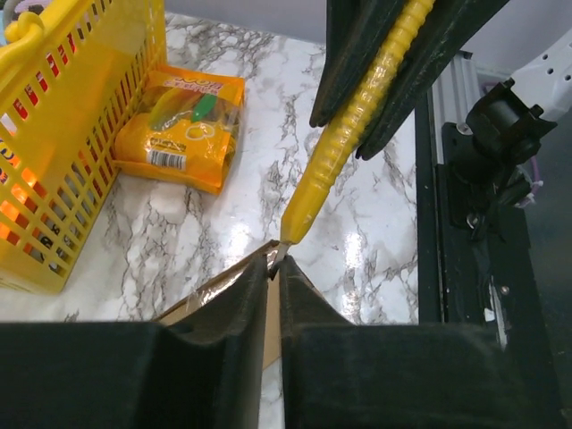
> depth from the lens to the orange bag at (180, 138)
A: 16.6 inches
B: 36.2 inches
A
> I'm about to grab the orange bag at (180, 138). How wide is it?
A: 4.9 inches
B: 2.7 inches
A
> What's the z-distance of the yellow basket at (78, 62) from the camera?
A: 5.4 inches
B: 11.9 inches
B
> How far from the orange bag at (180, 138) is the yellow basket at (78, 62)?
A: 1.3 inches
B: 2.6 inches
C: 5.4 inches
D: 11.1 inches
C
